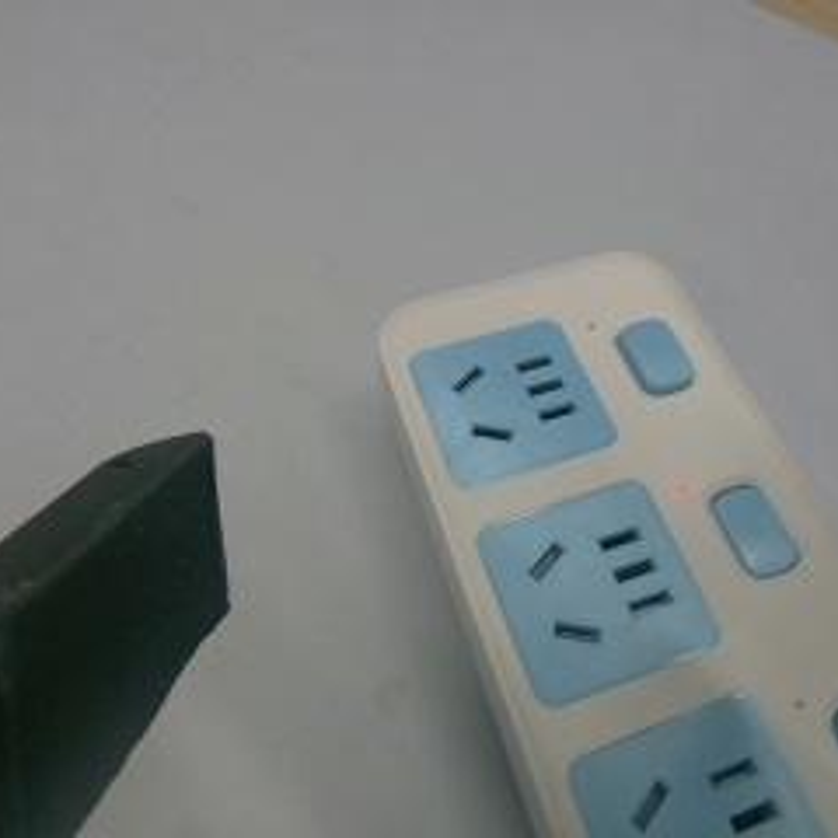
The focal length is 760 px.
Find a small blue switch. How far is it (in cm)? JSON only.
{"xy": [647, 343], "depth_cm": 16.2}
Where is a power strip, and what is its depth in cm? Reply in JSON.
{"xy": [721, 707], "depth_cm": 12.3}
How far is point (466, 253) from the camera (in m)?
0.22
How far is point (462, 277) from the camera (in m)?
0.21
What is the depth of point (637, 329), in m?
0.16
